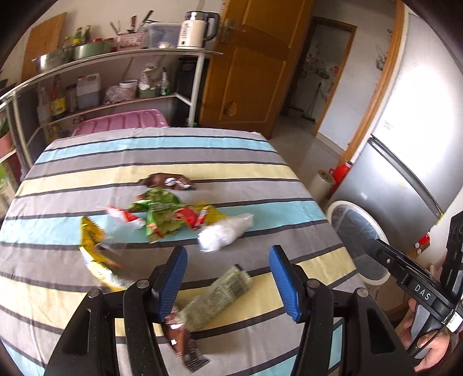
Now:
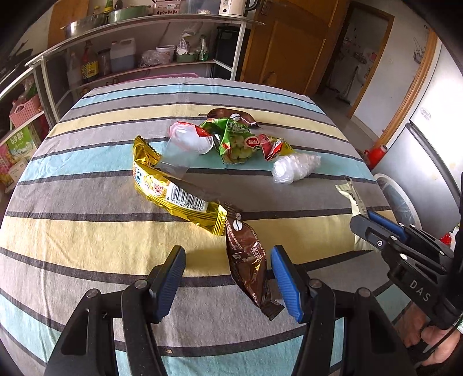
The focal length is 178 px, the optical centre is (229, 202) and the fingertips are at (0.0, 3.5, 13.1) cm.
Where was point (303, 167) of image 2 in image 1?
[227, 235]
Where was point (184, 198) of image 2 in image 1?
[119, 281]
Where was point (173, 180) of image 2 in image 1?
[110, 266]
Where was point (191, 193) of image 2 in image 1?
[124, 276]
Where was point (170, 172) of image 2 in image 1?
[110, 252]
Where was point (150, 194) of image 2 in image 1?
[96, 275]
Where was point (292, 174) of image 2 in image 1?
[217, 243]
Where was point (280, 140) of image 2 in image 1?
[205, 210]
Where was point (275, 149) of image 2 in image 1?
[199, 221]
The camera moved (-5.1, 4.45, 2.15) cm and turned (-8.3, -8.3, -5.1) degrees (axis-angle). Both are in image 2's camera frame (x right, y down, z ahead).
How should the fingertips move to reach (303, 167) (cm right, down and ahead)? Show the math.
Same point in image 1: (227, 235)
Lens distortion: too large to triangulate
Depth ≈ 16.9 cm
Right of the camera ≈ 7.6 cm
Down from the camera ≈ -3.6 cm
Offset = (right, down, depth) - fingertips = (7.6, -3.6, 16.9) - (0.0, 3.5, 13.1) = (7.6, -7.1, 3.8) cm
Would the fingertips close on that exact spot? no
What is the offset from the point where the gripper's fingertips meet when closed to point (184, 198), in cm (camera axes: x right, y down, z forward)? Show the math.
Same point in image 1: (119, 281)
Lens distortion: too large to triangulate
Depth ≈ 12.1 cm
Right of the camera = (x - centre x) × depth / focal length = (184 - 229) × 12.1 / 178 = -3.1 cm
Down from the camera = (y - centre y) × depth / focal length = (198 - 202) × 12.1 / 178 = -0.3 cm
Offset = (right, down, depth) - fingertips = (-3.1, -0.3, 12.1) - (0.0, 3.5, 13.1) = (-3.1, -3.8, -1.0) cm
Would the fingertips close on that exact spot? no
